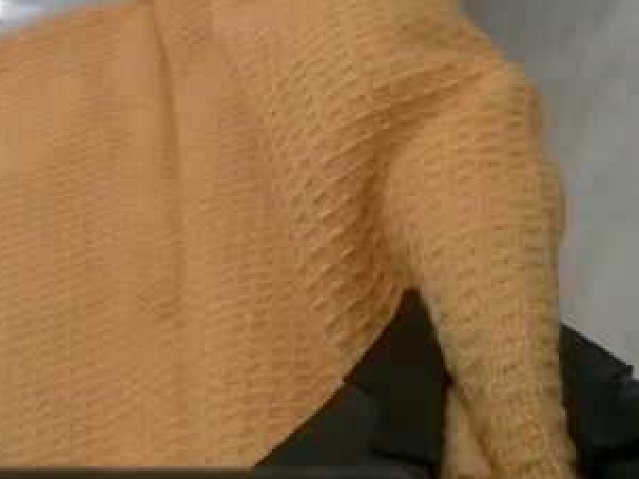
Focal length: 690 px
distance from camera to the spot at <490, 412>?
A) 8 cm
B) 35 cm
C) 16 cm
D) 4 cm
A
How do the spot at <450, 262> and the spot at <173, 448> compare, which is closer to the camera?
A) the spot at <173, 448>
B) the spot at <450, 262>
B
Who is nearer to the camera, the spot at <222, 186> or the spot at <72, 129>?
A) the spot at <72, 129>
B) the spot at <222, 186>
B
